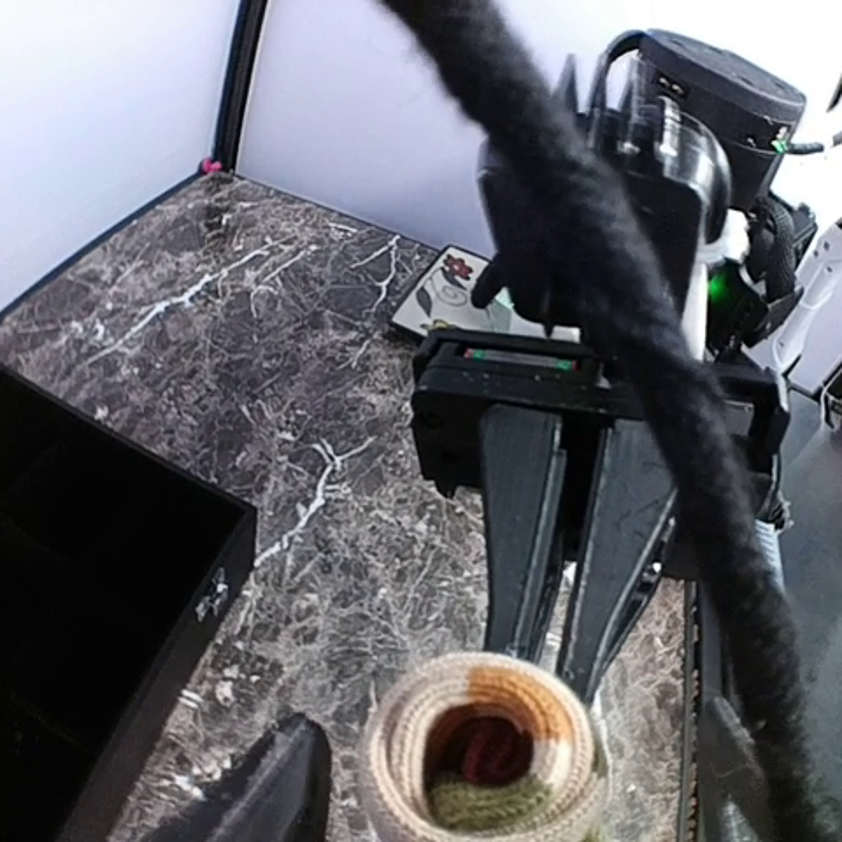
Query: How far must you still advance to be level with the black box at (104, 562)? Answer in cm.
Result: 18.0
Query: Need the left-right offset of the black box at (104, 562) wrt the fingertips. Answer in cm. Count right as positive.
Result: -24.4
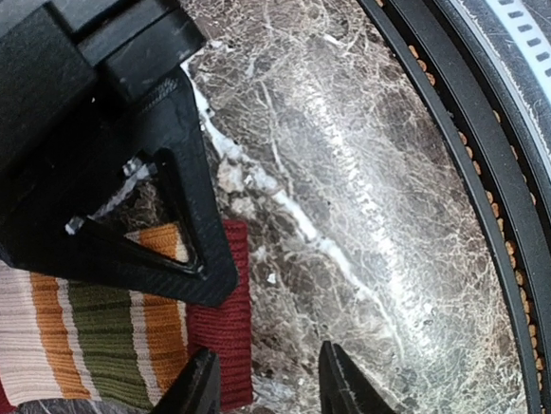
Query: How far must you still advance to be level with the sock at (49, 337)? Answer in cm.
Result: 1.7
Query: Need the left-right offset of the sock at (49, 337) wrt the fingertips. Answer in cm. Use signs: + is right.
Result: -10.2
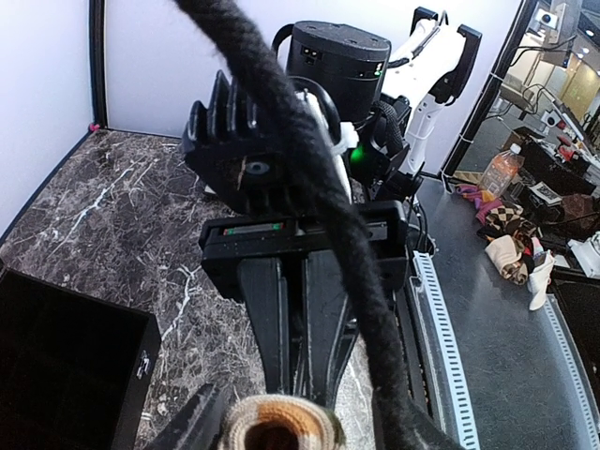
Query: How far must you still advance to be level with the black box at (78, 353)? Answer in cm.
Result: 15.2
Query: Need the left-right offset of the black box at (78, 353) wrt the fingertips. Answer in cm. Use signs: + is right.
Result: -25.7
